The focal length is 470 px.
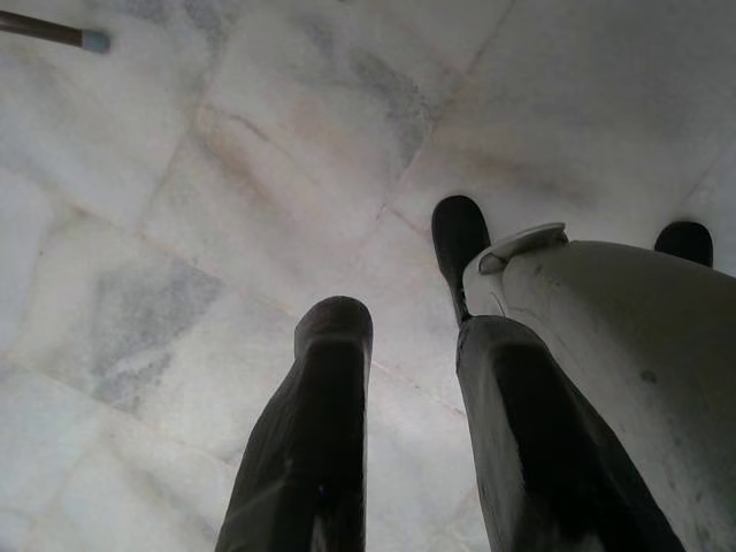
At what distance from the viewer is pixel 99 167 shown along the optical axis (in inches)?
25.36

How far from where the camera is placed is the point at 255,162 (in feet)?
2.05

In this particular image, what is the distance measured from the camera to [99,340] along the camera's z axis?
0.69 metres

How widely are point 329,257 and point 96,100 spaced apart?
0.38m

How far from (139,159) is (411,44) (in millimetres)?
395

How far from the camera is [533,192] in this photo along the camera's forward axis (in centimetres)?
60.1

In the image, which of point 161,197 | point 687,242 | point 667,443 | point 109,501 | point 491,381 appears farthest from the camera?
point 109,501

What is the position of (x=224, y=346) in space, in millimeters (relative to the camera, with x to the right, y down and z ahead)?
(-213, 104, 672)

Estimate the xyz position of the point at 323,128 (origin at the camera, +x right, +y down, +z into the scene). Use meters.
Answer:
(-0.064, -0.192, 0.611)

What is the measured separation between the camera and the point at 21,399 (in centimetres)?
71.1

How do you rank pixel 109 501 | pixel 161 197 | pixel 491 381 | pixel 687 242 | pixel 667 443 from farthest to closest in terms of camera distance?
pixel 109 501
pixel 161 197
pixel 687 242
pixel 667 443
pixel 491 381

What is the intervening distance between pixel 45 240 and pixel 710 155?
0.90 metres

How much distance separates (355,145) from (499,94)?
19.2 cm

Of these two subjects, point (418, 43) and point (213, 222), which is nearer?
point (418, 43)

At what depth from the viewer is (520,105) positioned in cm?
58.5

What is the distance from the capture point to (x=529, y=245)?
26.1 centimetres

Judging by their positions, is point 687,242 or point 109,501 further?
point 109,501

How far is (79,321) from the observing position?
68.3 cm

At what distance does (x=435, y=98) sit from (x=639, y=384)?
536 millimetres

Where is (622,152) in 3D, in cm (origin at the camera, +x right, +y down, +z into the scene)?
(31.4, -15.4, 58.4)

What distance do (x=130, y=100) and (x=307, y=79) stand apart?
0.24 m

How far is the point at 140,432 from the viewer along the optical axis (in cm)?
70.5
